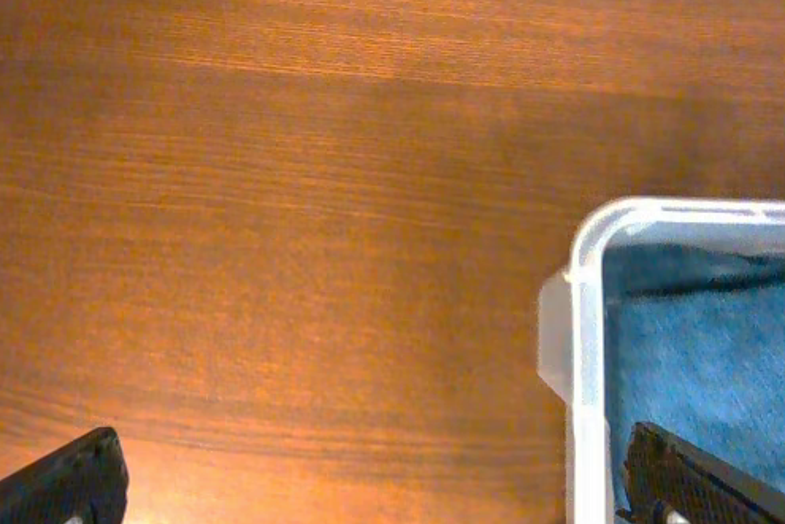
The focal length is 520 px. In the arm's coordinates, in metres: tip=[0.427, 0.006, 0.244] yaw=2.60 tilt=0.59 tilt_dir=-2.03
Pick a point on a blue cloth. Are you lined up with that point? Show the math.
Blue cloth: pixel (746, 340)
Going straight down, the gripper lands at: (399, 372)
Offset right in the image ≈ 0.152 m
Offset up in the image ≈ 0.021 m
Image right, in the arm's axes = (cos(yaw), sin(yaw)) = (cos(2.60), sin(2.60)) = (-0.857, 0.516)
Image up, in the arm's axes = (-sin(yaw), cos(yaw)) = (-0.516, -0.857)
Move = offset right × image right + offset up × image up = 0.152 × (-0.857, 0.516) + 0.021 × (-0.516, -0.857) = (-0.141, 0.060) m
Goal = tip + move = (0.427, 0.006) + (-0.141, 0.060) = (0.286, 0.066) m
Distance to move = √((-0.141)² + 0.060²) = 0.153 m
Lined up (within 0.02 m)? 0.153 ≥ 0.02, so no
